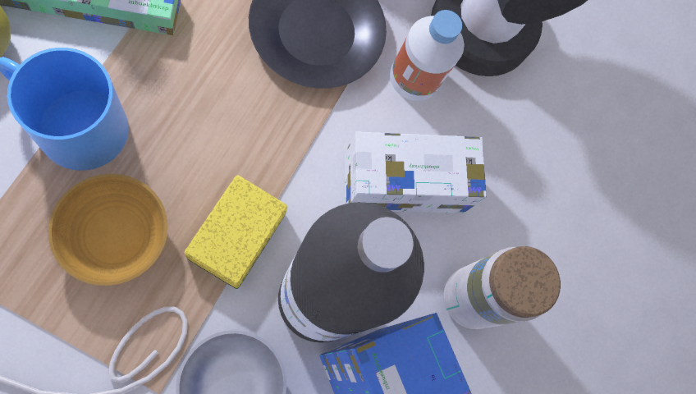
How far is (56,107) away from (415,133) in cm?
38.3

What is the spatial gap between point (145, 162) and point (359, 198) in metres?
0.226

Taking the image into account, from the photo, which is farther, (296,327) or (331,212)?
(296,327)

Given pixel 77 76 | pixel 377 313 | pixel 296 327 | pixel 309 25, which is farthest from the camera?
pixel 309 25

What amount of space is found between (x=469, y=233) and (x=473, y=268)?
102 millimetres

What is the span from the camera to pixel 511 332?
699 millimetres

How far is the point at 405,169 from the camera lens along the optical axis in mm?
650

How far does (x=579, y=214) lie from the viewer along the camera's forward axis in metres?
0.747

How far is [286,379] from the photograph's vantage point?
620mm

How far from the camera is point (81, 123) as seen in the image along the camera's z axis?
26.50 inches

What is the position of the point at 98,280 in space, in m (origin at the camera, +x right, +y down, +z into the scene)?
(-0.234, 0.078, 0.613)

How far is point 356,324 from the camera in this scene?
0.438 metres

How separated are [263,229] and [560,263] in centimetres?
33.3

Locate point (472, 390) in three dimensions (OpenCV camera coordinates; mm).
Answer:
(128, 200, 676)

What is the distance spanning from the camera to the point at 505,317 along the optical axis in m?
0.575

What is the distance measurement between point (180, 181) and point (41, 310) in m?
0.180

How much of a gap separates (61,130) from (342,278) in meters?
0.404

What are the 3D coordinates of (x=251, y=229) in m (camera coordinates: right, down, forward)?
(-0.095, 0.032, 0.645)

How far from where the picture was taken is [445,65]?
66.8 cm

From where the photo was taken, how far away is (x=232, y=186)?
653mm

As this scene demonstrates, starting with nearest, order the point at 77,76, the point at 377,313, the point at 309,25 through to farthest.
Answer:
the point at 377,313 < the point at 77,76 < the point at 309,25

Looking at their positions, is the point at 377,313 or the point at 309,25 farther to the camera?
the point at 309,25
